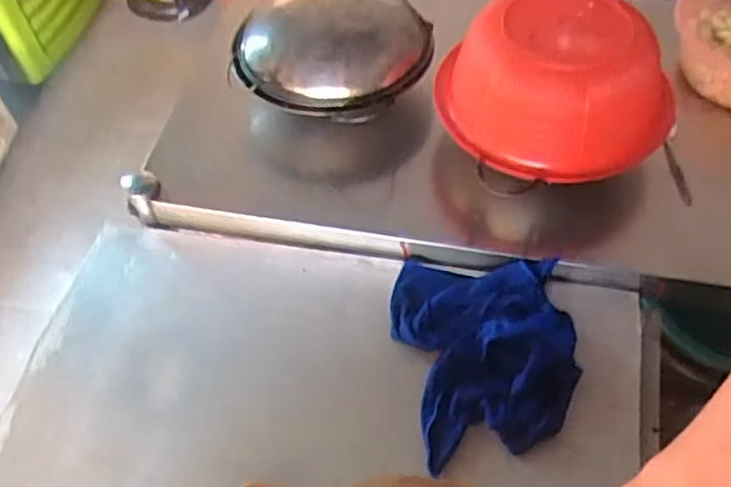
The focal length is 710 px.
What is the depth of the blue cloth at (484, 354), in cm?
69.8
